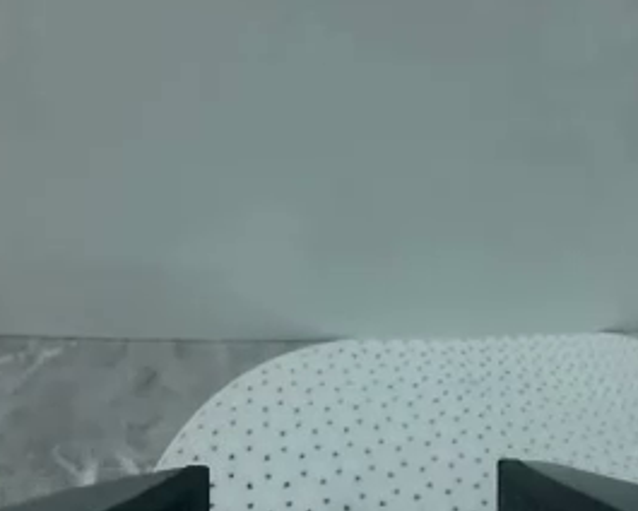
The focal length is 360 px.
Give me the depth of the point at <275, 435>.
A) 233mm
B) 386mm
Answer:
A) 233mm
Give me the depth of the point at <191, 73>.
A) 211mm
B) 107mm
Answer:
A) 211mm
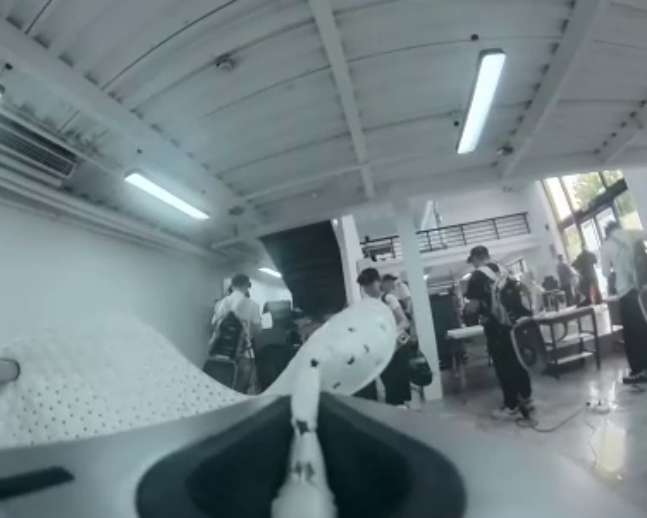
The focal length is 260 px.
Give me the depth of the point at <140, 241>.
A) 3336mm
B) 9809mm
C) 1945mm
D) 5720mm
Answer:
A) 3336mm
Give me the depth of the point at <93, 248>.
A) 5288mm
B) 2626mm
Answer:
B) 2626mm
